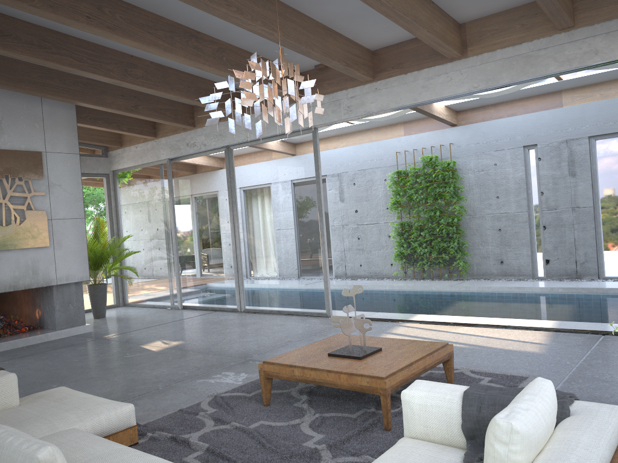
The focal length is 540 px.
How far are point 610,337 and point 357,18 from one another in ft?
13.9

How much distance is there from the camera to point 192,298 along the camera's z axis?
9.61 m

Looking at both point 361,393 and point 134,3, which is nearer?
point 361,393

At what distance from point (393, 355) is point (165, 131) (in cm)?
701

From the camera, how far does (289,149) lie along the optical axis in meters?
8.00

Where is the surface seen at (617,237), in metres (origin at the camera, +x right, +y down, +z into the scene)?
(5.24, 0.10, 9.11)

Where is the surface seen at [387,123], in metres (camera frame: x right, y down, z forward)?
(1.70, -2.34, 11.54)

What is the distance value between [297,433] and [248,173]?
5633mm

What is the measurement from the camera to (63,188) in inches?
308

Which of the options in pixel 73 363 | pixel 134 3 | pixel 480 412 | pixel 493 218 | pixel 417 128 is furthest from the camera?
pixel 417 128

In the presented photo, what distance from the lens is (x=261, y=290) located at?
337 inches

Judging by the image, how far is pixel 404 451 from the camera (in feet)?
7.85

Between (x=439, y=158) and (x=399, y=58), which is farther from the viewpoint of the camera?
(x=439, y=158)

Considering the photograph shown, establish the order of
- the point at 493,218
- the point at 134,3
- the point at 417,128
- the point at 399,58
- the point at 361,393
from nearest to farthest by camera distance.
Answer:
the point at 361,393 < the point at 134,3 < the point at 399,58 < the point at 493,218 < the point at 417,128

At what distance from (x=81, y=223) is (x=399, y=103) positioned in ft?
16.2

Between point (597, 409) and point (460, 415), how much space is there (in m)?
0.56

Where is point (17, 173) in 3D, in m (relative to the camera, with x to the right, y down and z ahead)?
(-3.98, -0.79, 7.29)

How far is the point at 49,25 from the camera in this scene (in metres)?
5.87

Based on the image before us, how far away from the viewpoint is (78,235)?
7.96 metres

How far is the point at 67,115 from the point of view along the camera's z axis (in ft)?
26.0

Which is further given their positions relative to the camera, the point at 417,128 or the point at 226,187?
the point at 417,128

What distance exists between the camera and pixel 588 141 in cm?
923

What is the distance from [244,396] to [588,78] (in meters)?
7.94
